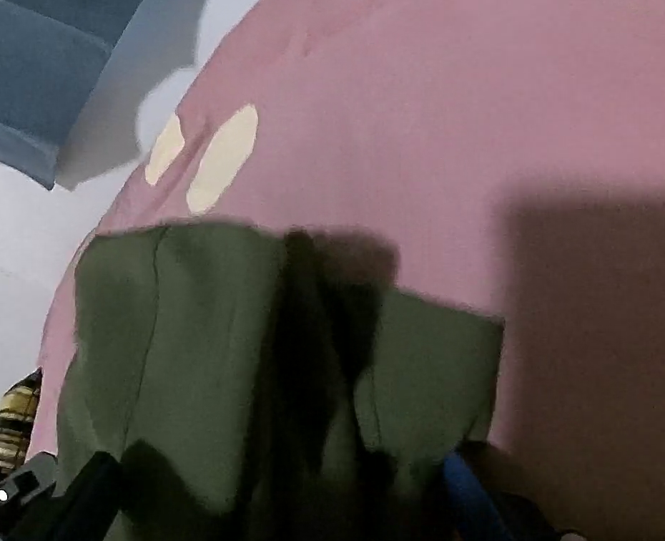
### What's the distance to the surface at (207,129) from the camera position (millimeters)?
333 millimeters

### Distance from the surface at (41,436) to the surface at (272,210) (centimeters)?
63.6 centimeters

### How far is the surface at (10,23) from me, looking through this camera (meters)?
0.455 meters

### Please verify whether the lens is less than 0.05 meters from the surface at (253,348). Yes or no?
no

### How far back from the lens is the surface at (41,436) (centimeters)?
56.0 centimeters

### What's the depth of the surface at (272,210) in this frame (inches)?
7.8 inches

